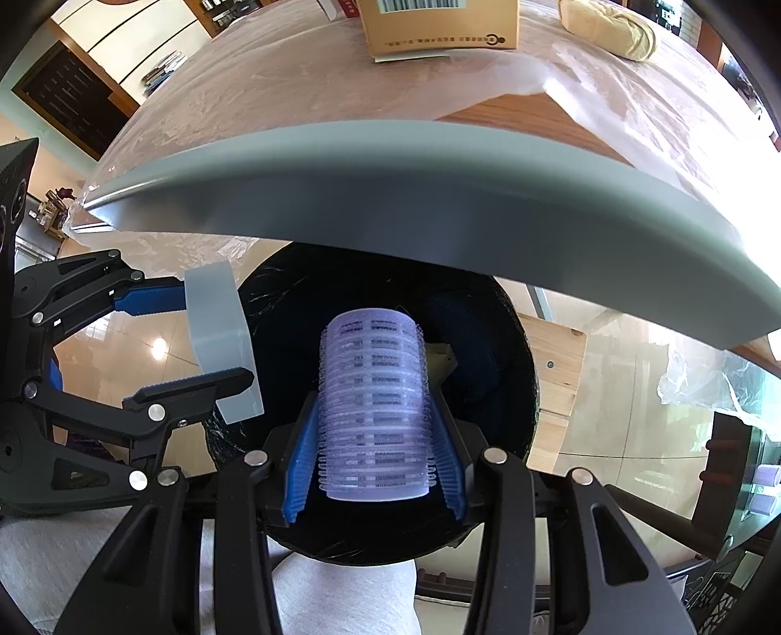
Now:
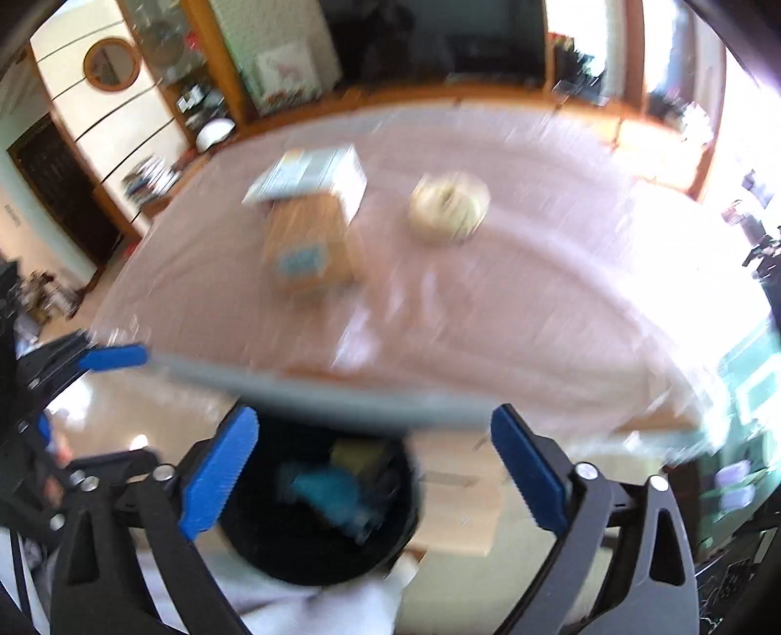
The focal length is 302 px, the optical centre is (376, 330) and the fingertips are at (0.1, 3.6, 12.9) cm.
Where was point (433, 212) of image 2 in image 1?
[602, 12]
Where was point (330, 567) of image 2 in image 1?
[383, 533]
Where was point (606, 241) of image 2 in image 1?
out of view
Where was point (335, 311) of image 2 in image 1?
[493, 59]
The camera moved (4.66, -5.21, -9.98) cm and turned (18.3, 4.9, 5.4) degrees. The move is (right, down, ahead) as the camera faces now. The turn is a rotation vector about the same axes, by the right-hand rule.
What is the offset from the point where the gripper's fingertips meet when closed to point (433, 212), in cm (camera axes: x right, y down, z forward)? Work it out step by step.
In image 1: (602, 12)
Lens distortion: too large to triangulate
Depth by eye ≈ 19.4 cm
Right of the camera ≈ 3.9 cm
Down from the camera ≈ -8.1 cm
Offset = (right, down, depth) − fingertips = (3.9, -8.1, 19.4) − (0.1, 3.6, 12.9) = (3.8, -11.7, 6.5) cm
Is that point where the fingertips would close? no
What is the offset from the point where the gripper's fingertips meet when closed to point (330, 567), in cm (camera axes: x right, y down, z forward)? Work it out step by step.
In image 1: (383, 533)
Lens distortion: too large to triangulate
Depth by eye ≈ 22.4 cm
Right of the camera ≈ -4.5 cm
Down from the camera ≈ 23.2 cm
Offset = (right, down, depth) − fingertips = (-4.5, 23.2, 22.4) − (0.1, 3.6, 12.9) = (-4.6, 19.6, 9.5) cm
Is that point where the fingertips would close? no
